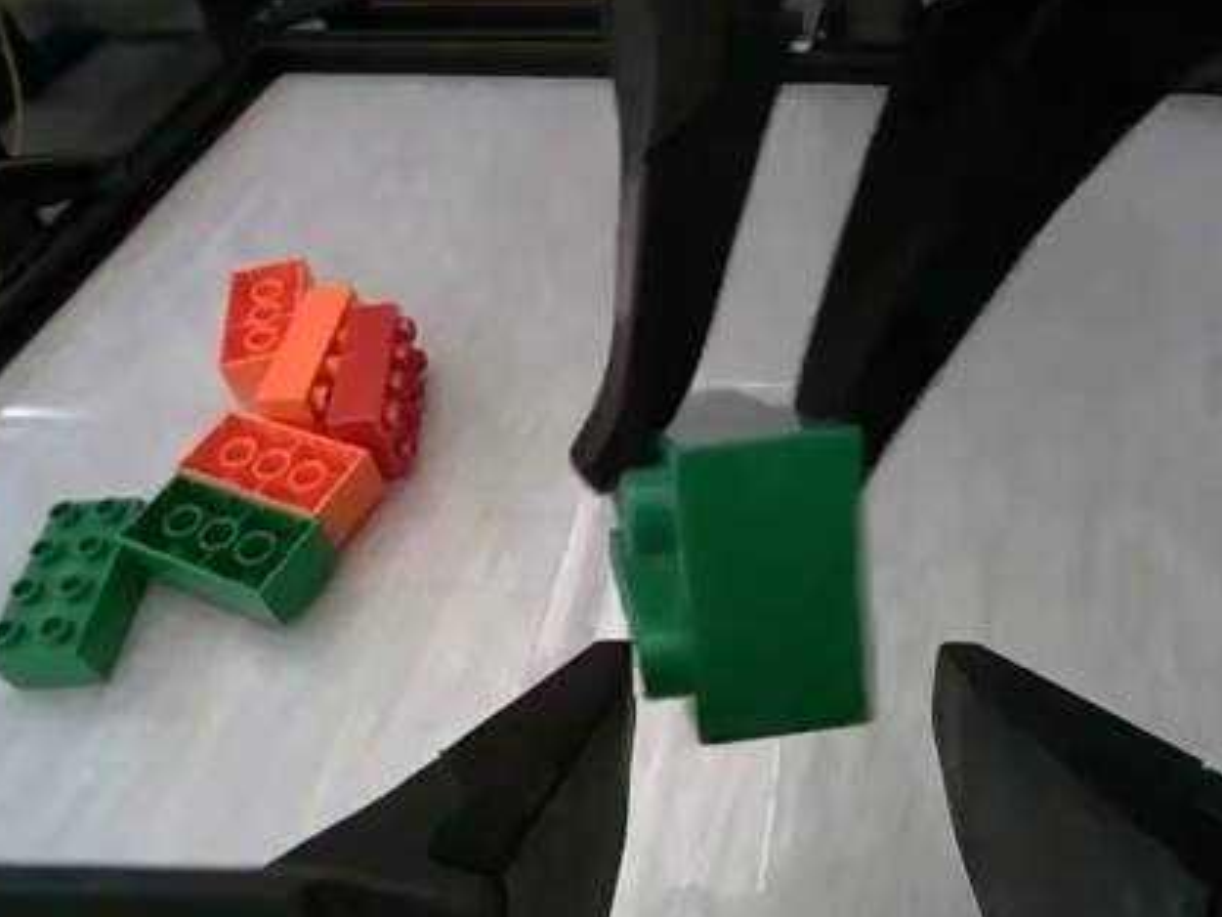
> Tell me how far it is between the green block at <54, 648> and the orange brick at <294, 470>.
around 91 mm
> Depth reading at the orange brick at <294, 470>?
around 326 mm
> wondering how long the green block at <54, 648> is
around 65 mm
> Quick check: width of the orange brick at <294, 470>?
around 28 mm
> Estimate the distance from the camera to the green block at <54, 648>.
around 292 mm
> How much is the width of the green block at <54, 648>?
around 38 mm
